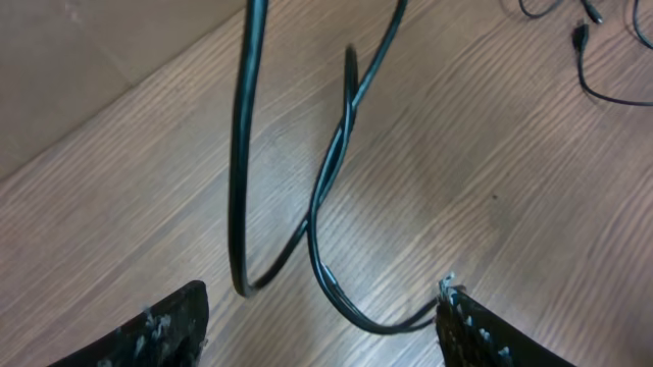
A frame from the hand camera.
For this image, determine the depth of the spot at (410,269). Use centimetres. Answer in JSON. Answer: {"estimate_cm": 38.3}
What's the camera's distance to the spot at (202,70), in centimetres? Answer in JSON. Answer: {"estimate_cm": 42.5}
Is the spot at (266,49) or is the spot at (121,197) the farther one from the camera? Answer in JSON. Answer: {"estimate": "spot at (266,49)"}
